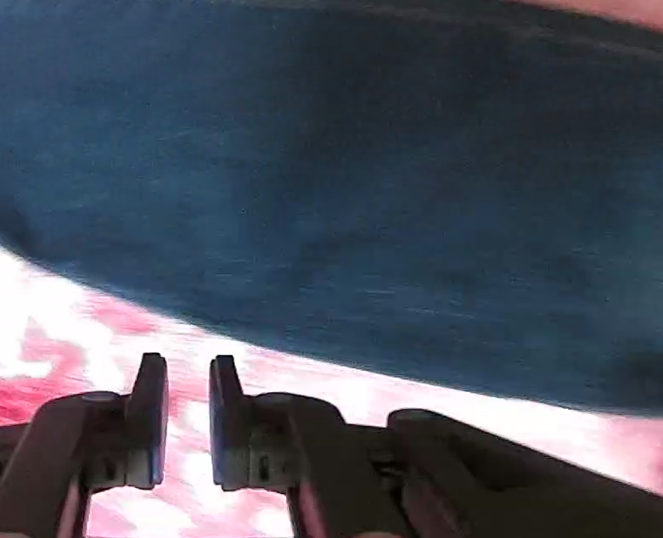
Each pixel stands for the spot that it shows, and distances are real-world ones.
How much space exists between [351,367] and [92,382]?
0.08 meters

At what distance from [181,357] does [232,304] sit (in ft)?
0.08

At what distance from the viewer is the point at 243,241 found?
200 millimetres

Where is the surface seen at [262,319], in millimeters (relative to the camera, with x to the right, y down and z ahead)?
(-21, 16, 196)

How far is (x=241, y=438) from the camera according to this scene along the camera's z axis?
0.11 metres

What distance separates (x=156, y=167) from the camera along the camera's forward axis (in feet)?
0.66

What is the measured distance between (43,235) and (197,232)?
52 mm

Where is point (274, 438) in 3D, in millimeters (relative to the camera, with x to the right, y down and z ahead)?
(-9, 29, 106)

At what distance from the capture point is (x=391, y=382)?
0.20 m

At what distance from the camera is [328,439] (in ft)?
0.32

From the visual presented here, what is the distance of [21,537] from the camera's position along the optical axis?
61mm

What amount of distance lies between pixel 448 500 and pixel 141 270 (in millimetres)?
144

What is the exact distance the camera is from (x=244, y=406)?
112 millimetres

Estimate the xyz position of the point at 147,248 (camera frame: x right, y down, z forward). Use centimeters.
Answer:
(-5.9, -0.7, 19.7)

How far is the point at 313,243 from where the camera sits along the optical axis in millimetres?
201

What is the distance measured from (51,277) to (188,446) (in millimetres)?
71

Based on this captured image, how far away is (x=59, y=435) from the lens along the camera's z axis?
0.09 m
